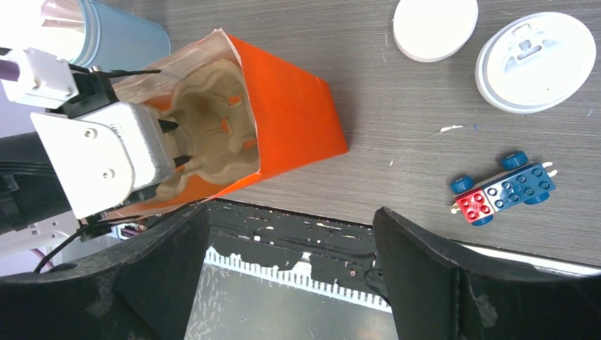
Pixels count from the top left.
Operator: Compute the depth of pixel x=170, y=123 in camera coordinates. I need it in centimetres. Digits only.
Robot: 28.9
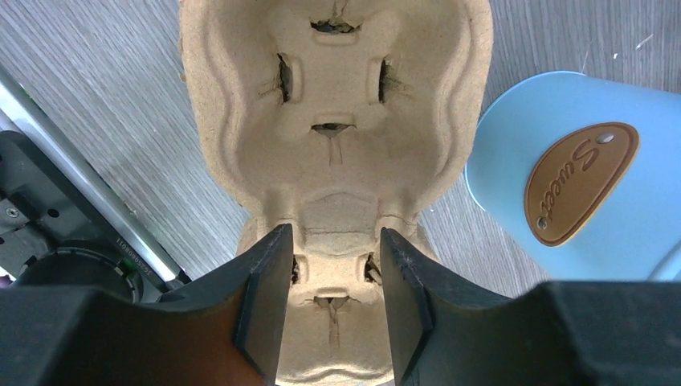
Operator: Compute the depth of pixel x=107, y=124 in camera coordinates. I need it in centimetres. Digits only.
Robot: 19.7
